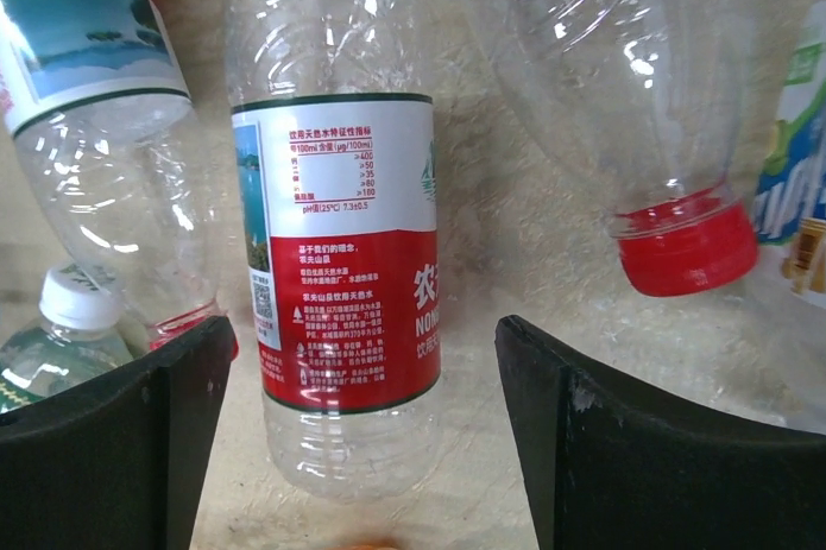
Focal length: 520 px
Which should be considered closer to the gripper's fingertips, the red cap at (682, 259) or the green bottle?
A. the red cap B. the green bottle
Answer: A.
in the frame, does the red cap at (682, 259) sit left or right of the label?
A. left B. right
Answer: B.
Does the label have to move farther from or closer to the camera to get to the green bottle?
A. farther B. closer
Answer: A.
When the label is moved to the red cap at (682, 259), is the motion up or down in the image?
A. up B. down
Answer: B.
